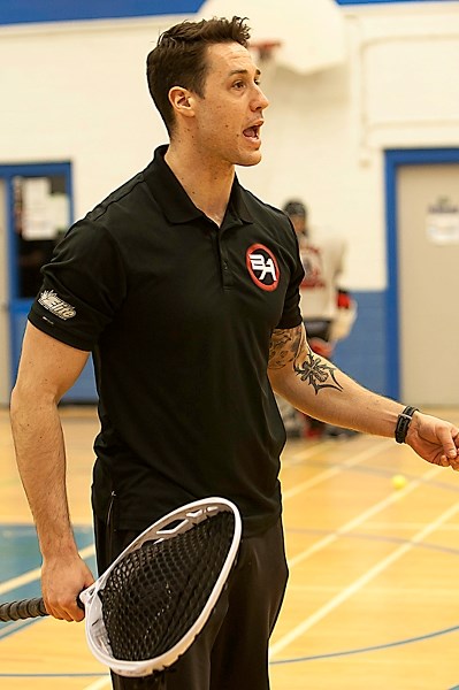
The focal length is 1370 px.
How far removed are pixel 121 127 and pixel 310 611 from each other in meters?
11.0

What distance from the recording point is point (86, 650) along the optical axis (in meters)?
6.23

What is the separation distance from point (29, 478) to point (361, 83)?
13.5 m

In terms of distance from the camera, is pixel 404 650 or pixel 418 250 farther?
pixel 418 250

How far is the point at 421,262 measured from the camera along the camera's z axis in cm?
1617

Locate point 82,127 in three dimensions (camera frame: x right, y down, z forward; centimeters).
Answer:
(-183, -271, 1705)

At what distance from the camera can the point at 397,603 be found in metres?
6.95

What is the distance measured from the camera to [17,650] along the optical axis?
6238mm

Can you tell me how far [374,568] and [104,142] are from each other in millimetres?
10203

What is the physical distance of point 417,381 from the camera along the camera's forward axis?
16188 millimetres

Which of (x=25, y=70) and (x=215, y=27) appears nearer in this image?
(x=215, y=27)

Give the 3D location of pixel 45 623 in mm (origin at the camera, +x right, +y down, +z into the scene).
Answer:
(-912, 1382, 6789)

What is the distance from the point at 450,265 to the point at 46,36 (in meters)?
5.77

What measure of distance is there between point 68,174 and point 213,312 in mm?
14244

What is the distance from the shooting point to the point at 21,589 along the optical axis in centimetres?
730

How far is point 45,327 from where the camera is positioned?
3.18 m

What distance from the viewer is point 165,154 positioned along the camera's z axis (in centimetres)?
346

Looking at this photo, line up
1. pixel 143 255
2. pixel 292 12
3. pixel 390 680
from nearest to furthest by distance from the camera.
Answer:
1. pixel 143 255
2. pixel 390 680
3. pixel 292 12

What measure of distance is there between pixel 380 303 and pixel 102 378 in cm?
1302

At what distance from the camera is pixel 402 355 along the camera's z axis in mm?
16250

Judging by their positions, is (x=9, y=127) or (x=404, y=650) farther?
(x=9, y=127)

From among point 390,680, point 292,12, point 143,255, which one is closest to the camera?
point 143,255

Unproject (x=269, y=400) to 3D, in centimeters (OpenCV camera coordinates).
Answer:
(10, 14, 346)
